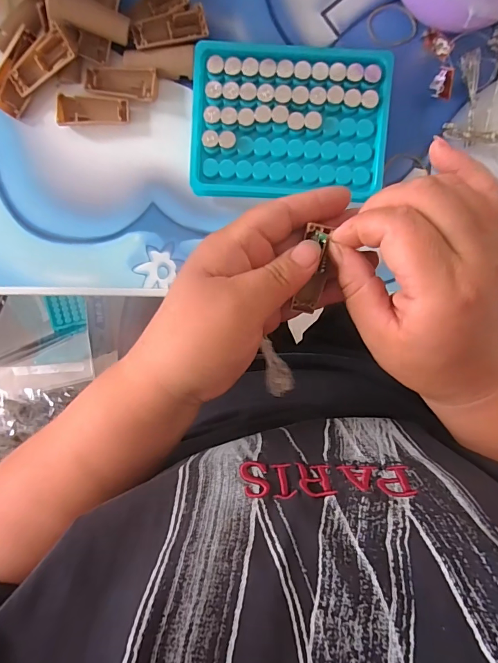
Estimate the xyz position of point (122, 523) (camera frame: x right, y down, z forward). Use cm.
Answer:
(-5.9, 8.9, 17.4)

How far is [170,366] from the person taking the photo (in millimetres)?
184

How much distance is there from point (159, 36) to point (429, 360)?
275 millimetres

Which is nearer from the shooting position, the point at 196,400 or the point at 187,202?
the point at 196,400

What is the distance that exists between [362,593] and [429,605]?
26 millimetres

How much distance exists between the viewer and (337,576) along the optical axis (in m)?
0.156

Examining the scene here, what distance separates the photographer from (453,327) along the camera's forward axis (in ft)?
0.577

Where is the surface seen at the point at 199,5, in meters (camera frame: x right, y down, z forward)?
(-0.034, -0.222, 0.272)

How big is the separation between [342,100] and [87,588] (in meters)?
0.312

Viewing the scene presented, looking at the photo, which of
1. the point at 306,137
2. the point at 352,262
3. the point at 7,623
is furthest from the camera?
the point at 306,137

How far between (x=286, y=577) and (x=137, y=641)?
0.061 metres

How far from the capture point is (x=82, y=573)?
0.159 m

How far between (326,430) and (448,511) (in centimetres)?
7.5

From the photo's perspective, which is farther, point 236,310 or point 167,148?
point 167,148

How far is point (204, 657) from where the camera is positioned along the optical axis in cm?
13.8

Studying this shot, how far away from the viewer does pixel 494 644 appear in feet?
0.463

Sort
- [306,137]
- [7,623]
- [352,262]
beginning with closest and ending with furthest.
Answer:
[7,623] < [352,262] < [306,137]

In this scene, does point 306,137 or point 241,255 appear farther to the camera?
point 306,137

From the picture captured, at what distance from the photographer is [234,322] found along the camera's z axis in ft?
0.593

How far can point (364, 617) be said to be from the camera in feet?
0.492

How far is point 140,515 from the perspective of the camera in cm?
17.7

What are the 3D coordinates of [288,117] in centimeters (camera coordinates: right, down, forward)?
(2.6, -14.3, 26.5)

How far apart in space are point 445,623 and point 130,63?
0.363m
